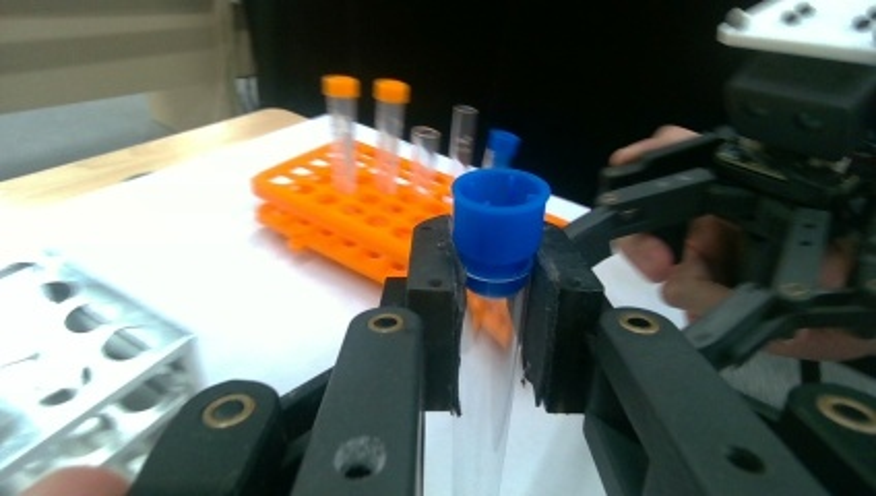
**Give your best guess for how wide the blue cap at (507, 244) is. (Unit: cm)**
1.8 cm.

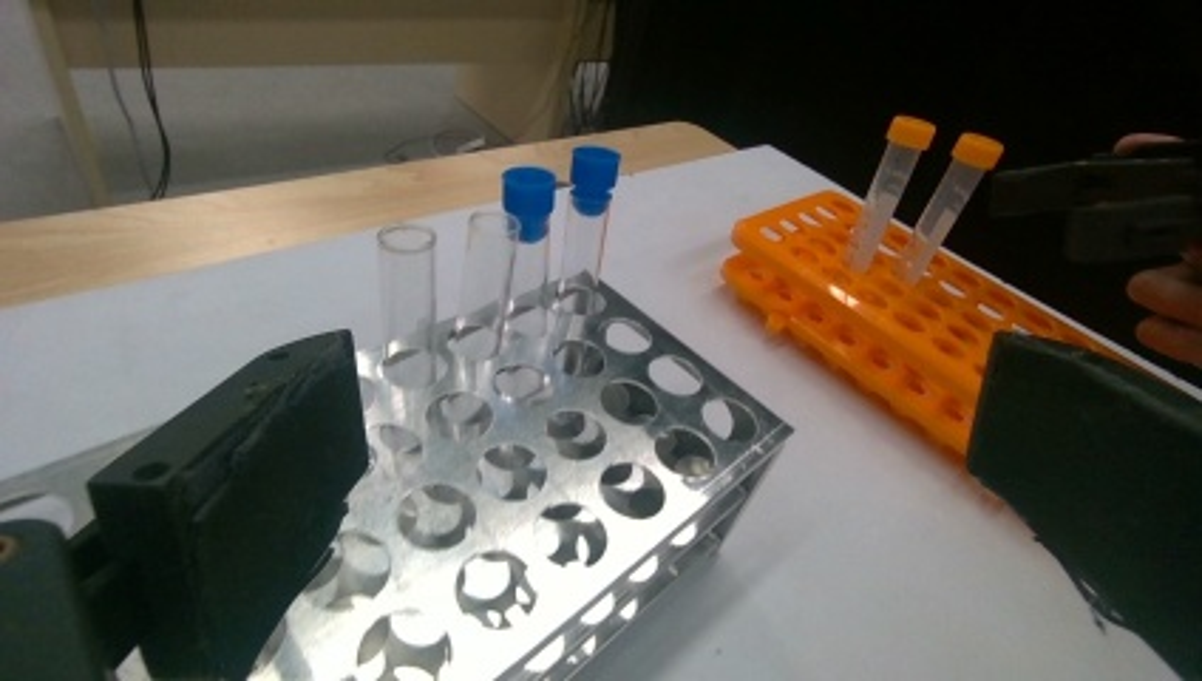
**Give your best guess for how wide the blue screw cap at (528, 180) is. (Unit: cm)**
1.5 cm.

